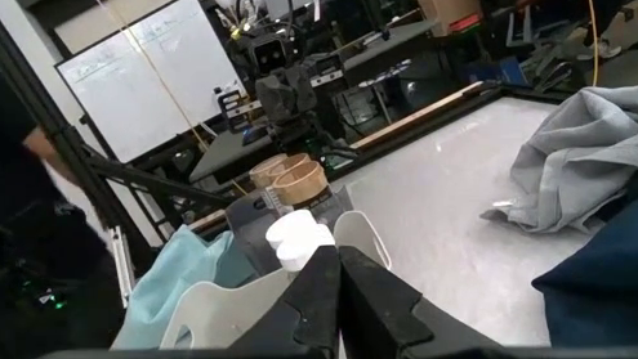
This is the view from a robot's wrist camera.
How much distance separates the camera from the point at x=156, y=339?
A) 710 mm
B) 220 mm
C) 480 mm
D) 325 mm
C
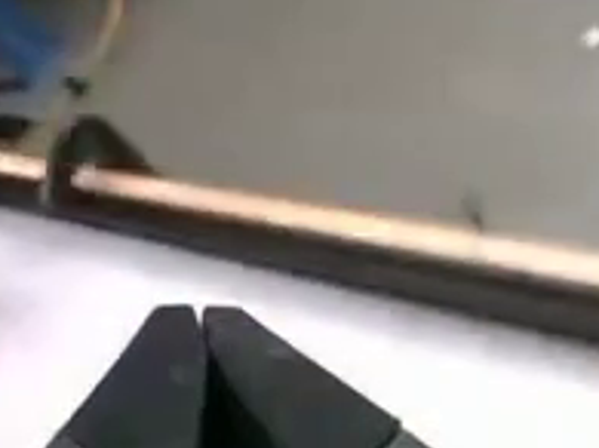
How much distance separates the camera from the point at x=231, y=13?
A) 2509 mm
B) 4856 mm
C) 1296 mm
A
